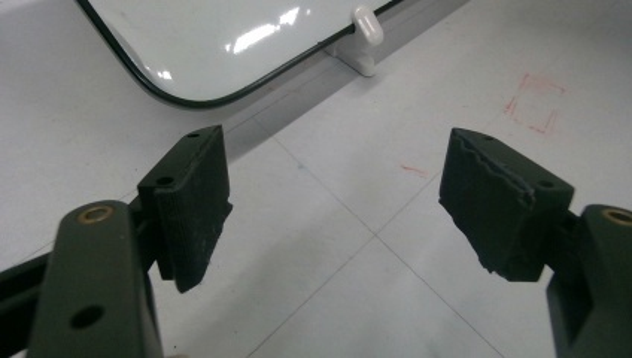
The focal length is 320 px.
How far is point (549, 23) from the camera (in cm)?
23.5
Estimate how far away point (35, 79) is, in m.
0.190
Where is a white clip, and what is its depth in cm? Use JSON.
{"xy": [349, 48], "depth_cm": 19.1}
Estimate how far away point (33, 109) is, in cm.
17.8
